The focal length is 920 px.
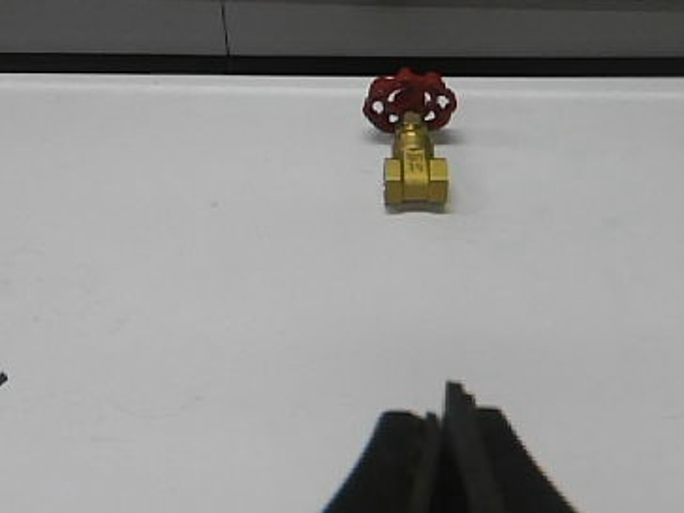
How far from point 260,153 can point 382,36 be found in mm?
112

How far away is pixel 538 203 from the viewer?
49.7 centimetres

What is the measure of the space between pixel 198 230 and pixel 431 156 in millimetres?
129

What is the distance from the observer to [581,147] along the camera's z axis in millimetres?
528

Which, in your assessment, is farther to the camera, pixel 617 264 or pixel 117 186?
pixel 117 186

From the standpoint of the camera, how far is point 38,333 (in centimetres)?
44.5

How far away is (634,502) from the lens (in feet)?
1.211

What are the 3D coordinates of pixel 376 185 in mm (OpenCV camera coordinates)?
(19, -40, 512)

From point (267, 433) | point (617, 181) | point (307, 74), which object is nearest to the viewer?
point (267, 433)

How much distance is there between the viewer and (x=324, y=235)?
48.5 centimetres

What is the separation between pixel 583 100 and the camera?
0.559 meters

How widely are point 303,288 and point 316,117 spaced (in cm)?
13.8

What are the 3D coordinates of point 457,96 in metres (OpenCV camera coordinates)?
(0.072, -0.099, 0.567)

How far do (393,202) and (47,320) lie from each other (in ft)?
0.590

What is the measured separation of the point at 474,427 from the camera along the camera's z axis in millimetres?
115

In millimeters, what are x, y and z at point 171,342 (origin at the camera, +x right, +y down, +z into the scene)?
(-78, 40, 437)

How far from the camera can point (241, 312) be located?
0.449 meters

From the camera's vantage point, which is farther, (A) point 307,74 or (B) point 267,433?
(A) point 307,74

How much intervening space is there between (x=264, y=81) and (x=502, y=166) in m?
0.162

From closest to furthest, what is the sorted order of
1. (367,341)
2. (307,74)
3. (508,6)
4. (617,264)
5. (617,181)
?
1. (367,341)
2. (617,264)
3. (617,181)
4. (508,6)
5. (307,74)

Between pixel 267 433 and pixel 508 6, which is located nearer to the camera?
pixel 267 433

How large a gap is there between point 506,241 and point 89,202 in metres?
0.222

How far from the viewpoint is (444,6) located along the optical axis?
55.2cm
